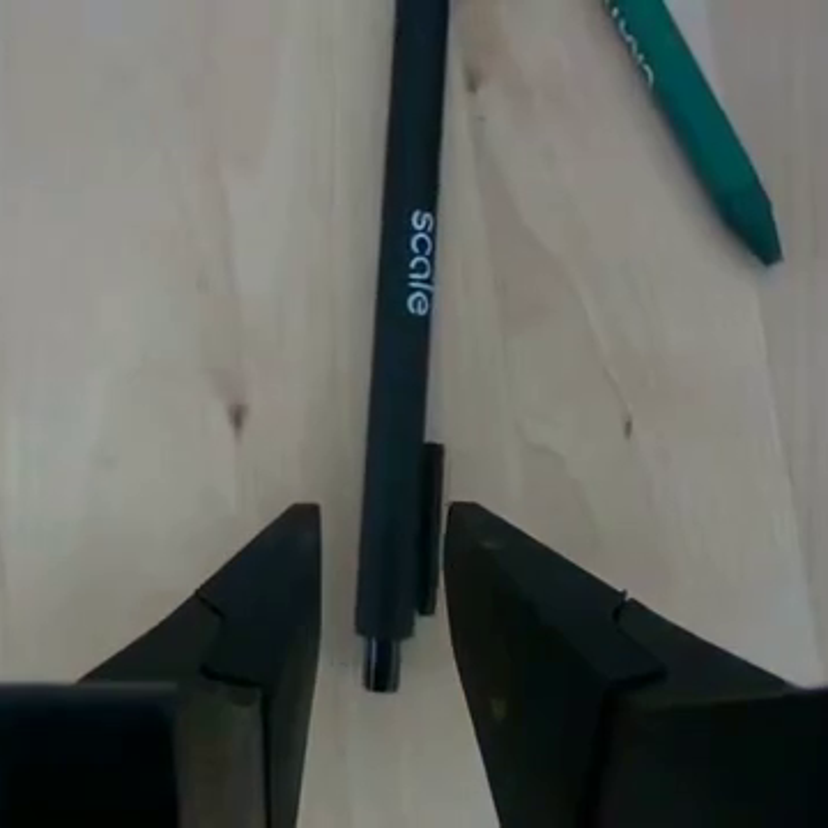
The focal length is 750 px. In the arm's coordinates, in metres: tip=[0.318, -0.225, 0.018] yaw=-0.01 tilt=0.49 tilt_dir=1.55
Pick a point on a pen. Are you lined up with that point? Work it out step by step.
Pen: pixel (394, 548)
Spot straight below the gripper: (373, 549)
Offset right in the image ≈ 0.003 m
Offset up in the image ≈ 0.000 m
Image right, in the arm's axes = (cos(yaw), sin(yaw)) = (cos(-0.01), sin(-0.01)) = (1.000, -0.010)
Image up, in the arm's axes = (-sin(yaw), cos(yaw)) = (0.010, 1.000)
Move = offset right · image right + offset up · image up = 0.003 · (1.000, -0.010) + 0.000 · (0.010, 1.000) = (0.003, 0.000) m
New position = tip + move = (0.318, -0.225) + (0.003, 0.000) = (0.321, -0.225) m
Length of the move = √(0.003² + 0.000²) = 0.003 m
Lined up (within 0.02 m)? 0.003 < 0.02, so yes
